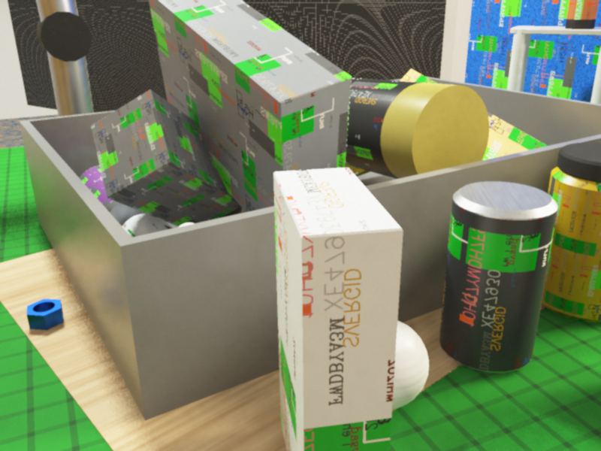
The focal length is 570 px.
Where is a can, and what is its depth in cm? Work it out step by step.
Pixel: (496, 274)
Endpoints: (488, 373), (507, 182)
Span in pixels = sqrt((507 - 488)**2 + (373 - 182)**2) = 192 px
Physical span ~ 13.3 cm
Depth = focal length * physical span / span in pixels = 570 * 13.3 / 192 = 39.5 cm
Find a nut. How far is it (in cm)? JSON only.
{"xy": [45, 314], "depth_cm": 45.2}
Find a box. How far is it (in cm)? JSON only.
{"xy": [335, 311], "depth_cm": 23.0}
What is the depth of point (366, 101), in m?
0.510
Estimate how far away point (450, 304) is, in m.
0.399
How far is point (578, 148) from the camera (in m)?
0.451
